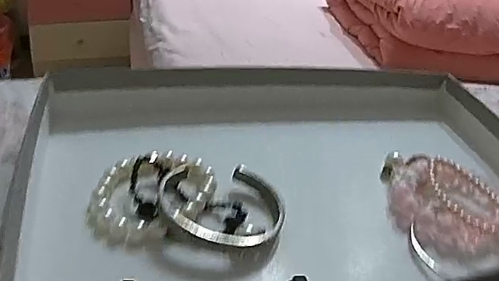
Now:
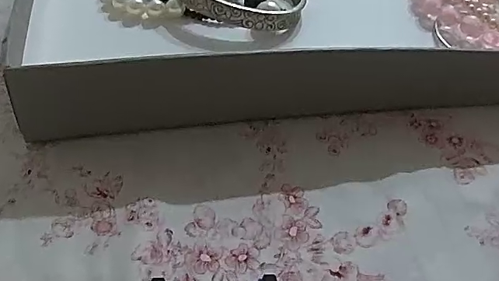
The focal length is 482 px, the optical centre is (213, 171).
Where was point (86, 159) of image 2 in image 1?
out of view
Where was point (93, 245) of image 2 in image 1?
out of view
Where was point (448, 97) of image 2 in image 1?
out of view
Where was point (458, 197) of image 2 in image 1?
out of view
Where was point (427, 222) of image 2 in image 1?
out of view
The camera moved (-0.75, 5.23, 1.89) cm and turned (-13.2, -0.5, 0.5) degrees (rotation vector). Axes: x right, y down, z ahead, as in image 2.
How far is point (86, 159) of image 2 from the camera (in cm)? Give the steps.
In image 1: out of view, so can't triangulate
Estimated depth ≈ 16.7 cm
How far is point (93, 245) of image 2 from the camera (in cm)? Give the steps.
In image 1: out of view, so can't triangulate
Estimated depth ≈ 14.4 cm
